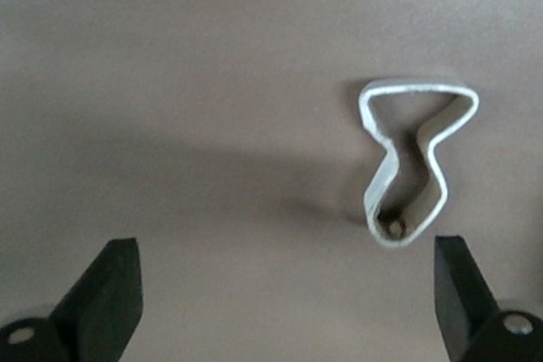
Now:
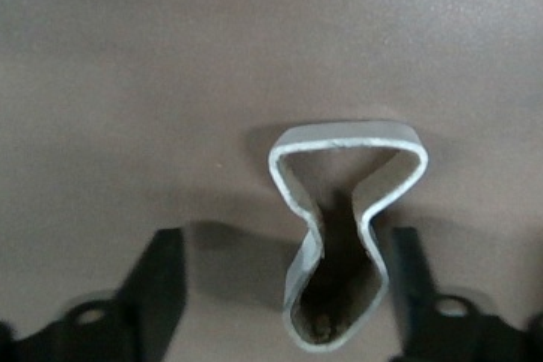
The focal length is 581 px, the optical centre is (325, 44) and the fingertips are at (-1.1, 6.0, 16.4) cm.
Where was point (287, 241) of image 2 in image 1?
[368, 163]
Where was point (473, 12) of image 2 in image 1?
out of view
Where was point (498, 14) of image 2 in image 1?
out of view
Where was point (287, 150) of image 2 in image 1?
[375, 92]
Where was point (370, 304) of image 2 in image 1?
[432, 210]
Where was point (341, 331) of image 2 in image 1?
[410, 231]
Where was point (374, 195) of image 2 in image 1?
[438, 129]
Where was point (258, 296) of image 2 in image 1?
[343, 208]
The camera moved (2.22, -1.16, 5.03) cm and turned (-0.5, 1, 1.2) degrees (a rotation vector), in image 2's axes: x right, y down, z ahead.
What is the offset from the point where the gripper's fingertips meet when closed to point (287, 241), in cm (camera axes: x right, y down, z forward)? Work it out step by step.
Same point in image 1: (368, 163)
Lens distortion: small
With the camera's turn undone = (368, 163) rotated by (0.5, -1, -1.2) degrees = (360, 157)
Parallax in y = 157 - 241 = -84 px
Pixels from centre = 157 - 44 = 113 px
Depth = (focal length * move down - pixels from centre * move ahead) / parallax = (581 * (-1.16) - 113 * 5.03) / (-84) = (-673.96 - 568.39) / (-84) = -1242.35 / (-84) = 14.8 cm
Right of the camera = (x - centre x) * depth / focal length = (287 - 325) * 14.8 / 581 = -1.0 cm
Down from the camera = (y - centre y) * depth / focal length = (241 - 44) * 14.8 / 581 = 5.0 cm
Offset = (right, down, depth) - fingertips = (-1.0, 5.0, 14.8) - (-1.1, 6.0, 16.4) = (0.1, -1.0, -1.6) cm
Is that point where the fingertips would close? maybe
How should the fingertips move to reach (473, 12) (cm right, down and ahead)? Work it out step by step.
Same point in image 1: out of view, so can't triangulate
Depth by eye ≈ 15.3 cm
Right of the camera = (x - centre x) * depth / focal length = (473 - 325) * 15.3 / 581 = 3.9 cm
Down from the camera = (y - centre y) * depth / focal length = (12 - 44) * 15.3 / 581 = -0.8 cm
Offset = (right, down, depth) - fingertips = (3.9, -0.8, 15.3) - (-1.1, 6.0, 16.4) = (5.0, -6.8, -1.1) cm
Is that point where the fingertips would close? no
